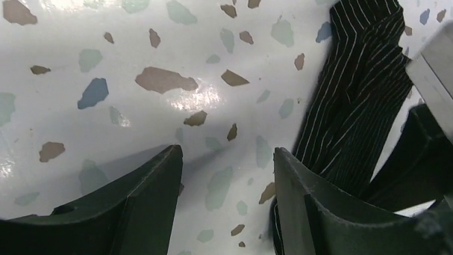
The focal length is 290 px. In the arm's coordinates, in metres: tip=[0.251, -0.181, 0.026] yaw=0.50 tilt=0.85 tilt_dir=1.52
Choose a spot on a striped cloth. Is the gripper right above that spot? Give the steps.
Striped cloth: at (363, 86)
Going straight down, the gripper lands at: (211, 144)
Offset right in the picture ≈ 0.113 m
Offset up in the picture ≈ 0.030 m
Picture right, in the arm's axes = (cos(yaw), sin(yaw)) = (cos(0.50), sin(0.50)) = (0.878, 0.479)
Picture up, in the arm's axes = (-sin(yaw), cos(yaw)) = (-0.479, 0.878)
Move = offset right * picture right + offset up * picture up = 0.113 * (0.878, 0.479) + 0.030 * (-0.479, 0.878) = (0.085, 0.080) m
Goal = tip + move = (0.251, -0.181) + (0.085, 0.080) = (0.336, -0.101) m
Distance to move = sqrt(0.085^2 + 0.080^2) = 0.117 m
Lined up (within 0.02 m)? 0.117 >= 0.02, so no
